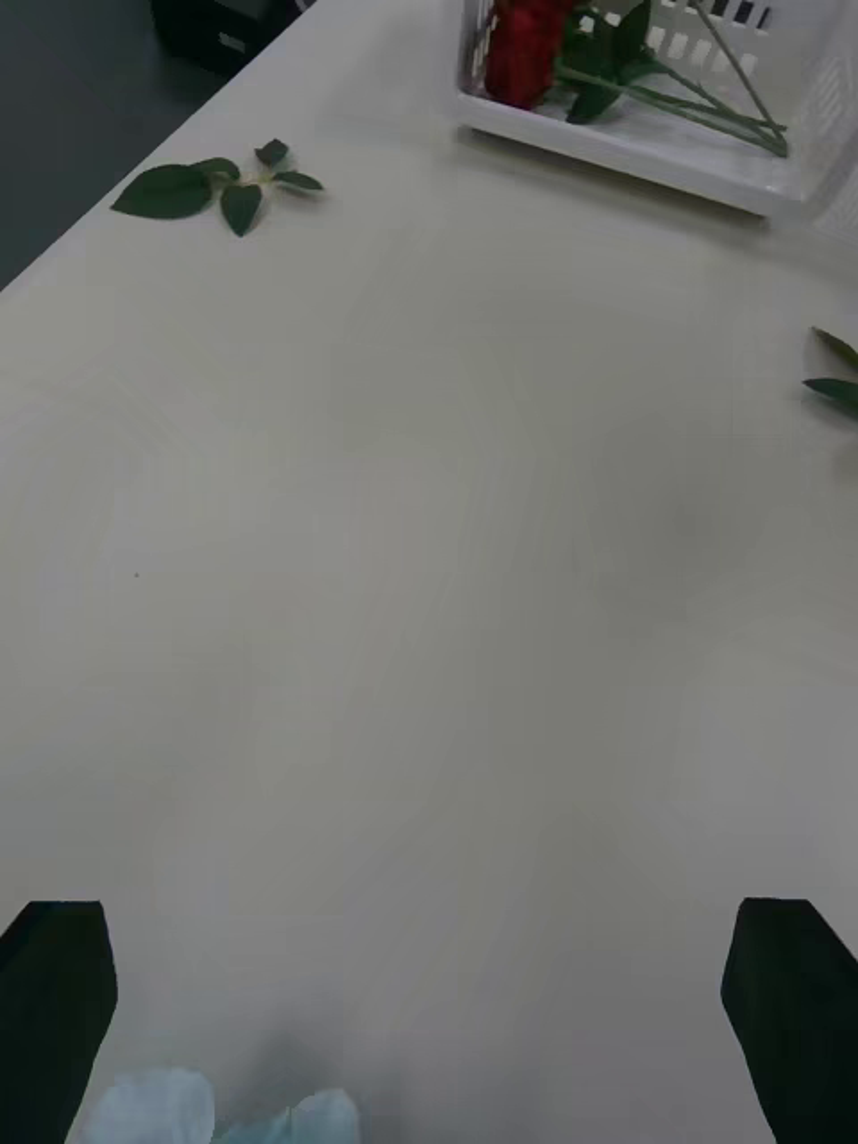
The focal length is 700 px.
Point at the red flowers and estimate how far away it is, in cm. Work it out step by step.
Pixel: (526, 45)
Endpoints: (490, 38), (555, 57)
Apparent size = √((555 − 490)² + (57 − 38)²) = 68 px
Physical size ≈ 6.1 cm
Distance from the camera = focal length × physical size / apparent size = 700 × 6.1 / 68 = 62.8 cm
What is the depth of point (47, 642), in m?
0.354
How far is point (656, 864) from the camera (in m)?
0.340
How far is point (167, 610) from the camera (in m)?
0.372
